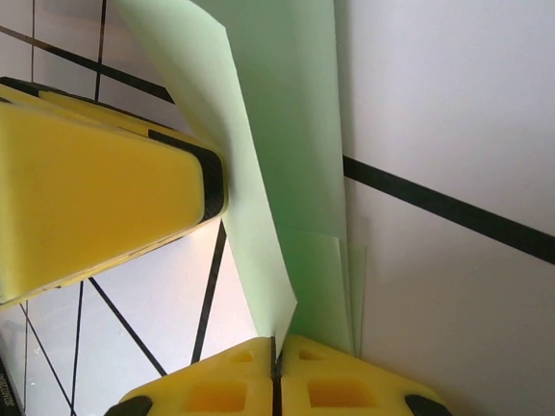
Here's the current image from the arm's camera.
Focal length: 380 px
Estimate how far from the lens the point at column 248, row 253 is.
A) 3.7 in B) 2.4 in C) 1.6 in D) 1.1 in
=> A
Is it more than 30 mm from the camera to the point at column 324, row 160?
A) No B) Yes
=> B
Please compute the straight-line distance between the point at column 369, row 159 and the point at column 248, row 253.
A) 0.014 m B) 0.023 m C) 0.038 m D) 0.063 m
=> C
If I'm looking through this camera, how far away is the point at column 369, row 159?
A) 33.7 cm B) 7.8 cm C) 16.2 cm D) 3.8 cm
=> B
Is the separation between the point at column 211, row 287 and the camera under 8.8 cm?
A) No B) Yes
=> A
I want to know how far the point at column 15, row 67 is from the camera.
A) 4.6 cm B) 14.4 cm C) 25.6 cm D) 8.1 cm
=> C
